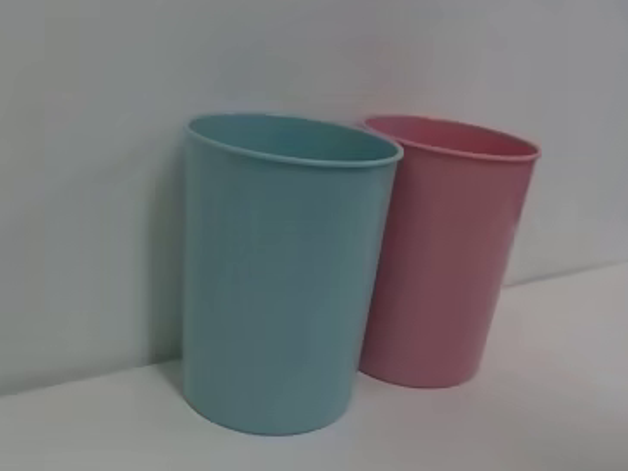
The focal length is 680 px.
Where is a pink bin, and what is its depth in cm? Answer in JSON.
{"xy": [452, 218], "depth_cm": 56.6}
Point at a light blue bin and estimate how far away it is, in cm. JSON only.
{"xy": [280, 245], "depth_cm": 47.2}
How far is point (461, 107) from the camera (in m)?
0.714
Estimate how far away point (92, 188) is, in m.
0.520
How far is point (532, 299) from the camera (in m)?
0.879
